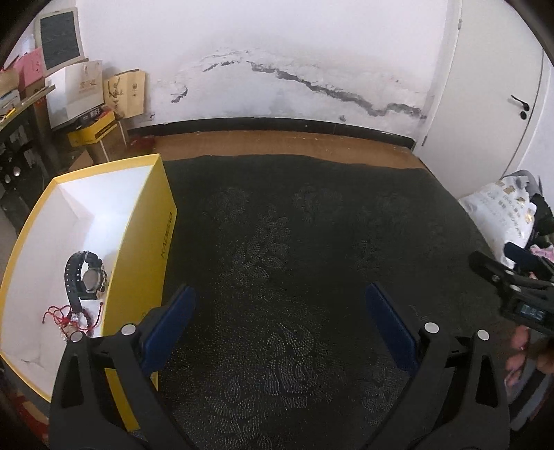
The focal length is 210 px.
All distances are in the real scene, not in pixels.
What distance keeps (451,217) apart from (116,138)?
1702mm

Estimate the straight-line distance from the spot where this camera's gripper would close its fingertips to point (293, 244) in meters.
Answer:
0.167

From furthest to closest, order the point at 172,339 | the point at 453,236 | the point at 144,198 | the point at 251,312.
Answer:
the point at 453,236 → the point at 251,312 → the point at 144,198 → the point at 172,339

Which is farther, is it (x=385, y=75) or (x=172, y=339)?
(x=385, y=75)

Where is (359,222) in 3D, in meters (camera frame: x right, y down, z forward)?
(0.136, -0.002, 0.334)

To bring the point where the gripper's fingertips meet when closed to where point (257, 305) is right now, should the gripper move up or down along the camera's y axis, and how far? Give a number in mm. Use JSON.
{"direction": "down", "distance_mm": 59}

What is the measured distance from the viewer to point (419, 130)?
4.728 feet

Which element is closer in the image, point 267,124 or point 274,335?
point 274,335

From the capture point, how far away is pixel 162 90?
1134mm

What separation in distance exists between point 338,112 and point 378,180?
1271 millimetres

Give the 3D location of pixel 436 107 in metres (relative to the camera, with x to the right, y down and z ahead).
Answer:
(1.303, -0.960, 1.173)

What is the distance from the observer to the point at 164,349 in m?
0.068

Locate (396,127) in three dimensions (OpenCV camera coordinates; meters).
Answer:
(1.032, -0.838, 1.488)

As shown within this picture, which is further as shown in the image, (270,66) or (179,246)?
(270,66)

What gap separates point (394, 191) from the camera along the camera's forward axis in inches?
16.03

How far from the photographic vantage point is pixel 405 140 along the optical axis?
1.569 meters

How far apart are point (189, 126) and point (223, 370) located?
63.68 inches

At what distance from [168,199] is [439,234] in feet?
1.594

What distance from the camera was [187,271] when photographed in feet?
0.829

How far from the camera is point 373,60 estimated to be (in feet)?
3.515

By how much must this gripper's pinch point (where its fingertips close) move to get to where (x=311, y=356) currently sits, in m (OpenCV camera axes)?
(0.037, 0.109, 0.067)

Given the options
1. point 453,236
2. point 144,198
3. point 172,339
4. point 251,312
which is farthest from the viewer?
point 453,236

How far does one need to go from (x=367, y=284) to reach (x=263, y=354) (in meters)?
0.162

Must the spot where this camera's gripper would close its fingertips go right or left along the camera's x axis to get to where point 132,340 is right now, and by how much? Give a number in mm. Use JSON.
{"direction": "left", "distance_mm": 55}

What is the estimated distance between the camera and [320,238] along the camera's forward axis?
1.004 feet

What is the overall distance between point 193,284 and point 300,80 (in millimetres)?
1475

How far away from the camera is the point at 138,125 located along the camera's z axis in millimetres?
1285
